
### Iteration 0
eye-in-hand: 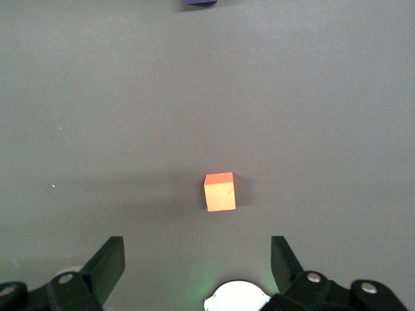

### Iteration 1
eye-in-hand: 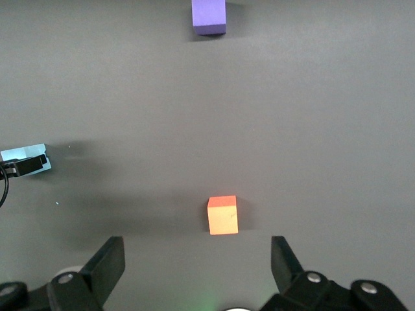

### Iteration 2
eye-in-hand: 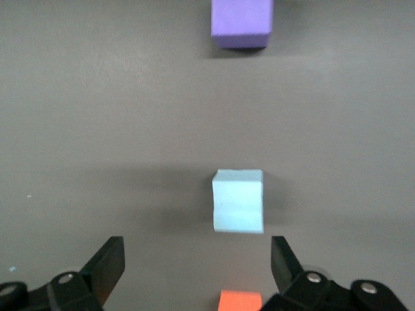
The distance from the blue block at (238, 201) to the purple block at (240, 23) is 7.4 in.
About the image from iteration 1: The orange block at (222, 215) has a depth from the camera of 20.7 in.
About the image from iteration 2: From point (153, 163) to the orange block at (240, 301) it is 9.4 in.
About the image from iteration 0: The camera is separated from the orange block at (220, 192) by 20.6 in.
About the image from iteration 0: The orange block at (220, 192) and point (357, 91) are 13.7 in apart.
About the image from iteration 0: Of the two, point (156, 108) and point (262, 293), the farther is point (262, 293).
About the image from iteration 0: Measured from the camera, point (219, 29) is 19.4 in away.
